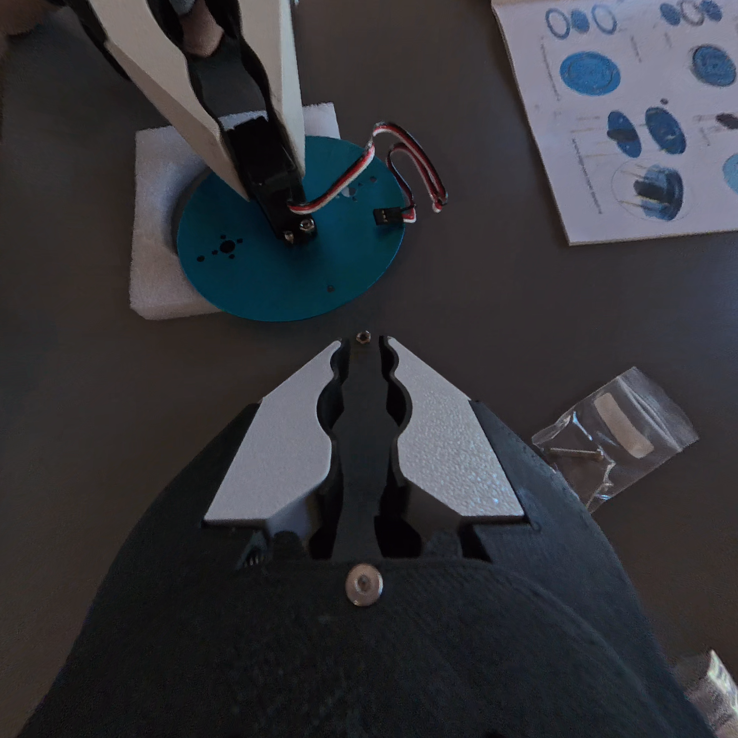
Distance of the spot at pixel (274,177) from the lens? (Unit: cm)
13.0 centimeters
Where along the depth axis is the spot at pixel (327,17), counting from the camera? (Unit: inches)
9.0 inches
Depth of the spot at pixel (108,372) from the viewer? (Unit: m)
0.156 meters
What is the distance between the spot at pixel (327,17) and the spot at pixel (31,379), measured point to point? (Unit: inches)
12.1 inches
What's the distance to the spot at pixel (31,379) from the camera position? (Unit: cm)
15.6 centimeters
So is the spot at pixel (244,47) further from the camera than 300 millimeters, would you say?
no
